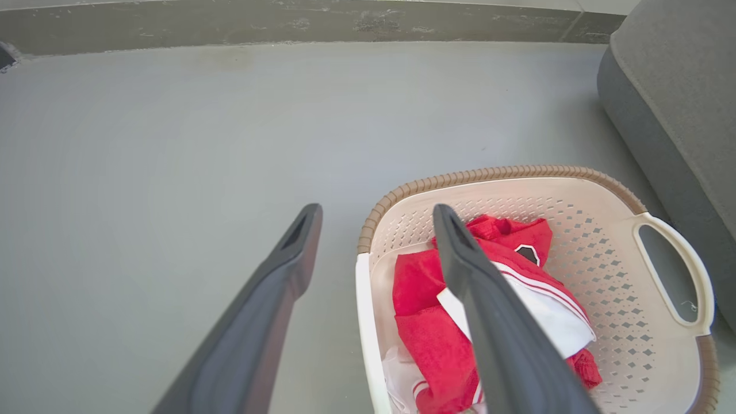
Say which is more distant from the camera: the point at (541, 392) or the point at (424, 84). The point at (424, 84)
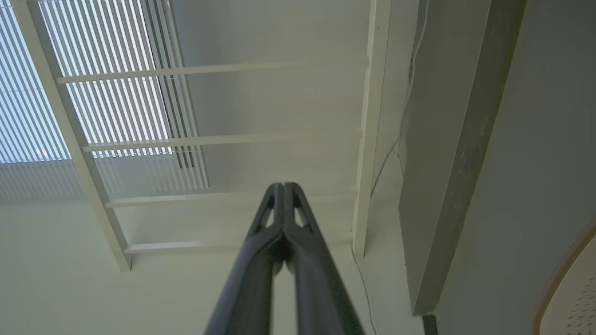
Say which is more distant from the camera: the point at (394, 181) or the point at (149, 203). The point at (394, 181)
